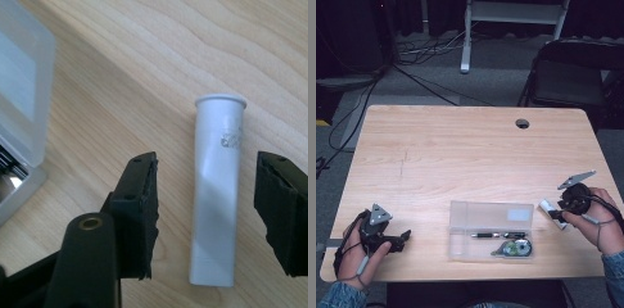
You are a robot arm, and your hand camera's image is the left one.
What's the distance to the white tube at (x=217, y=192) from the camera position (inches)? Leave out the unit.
5.1
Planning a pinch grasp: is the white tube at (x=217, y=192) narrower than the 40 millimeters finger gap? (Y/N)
Y
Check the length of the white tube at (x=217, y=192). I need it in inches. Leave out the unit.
3.4
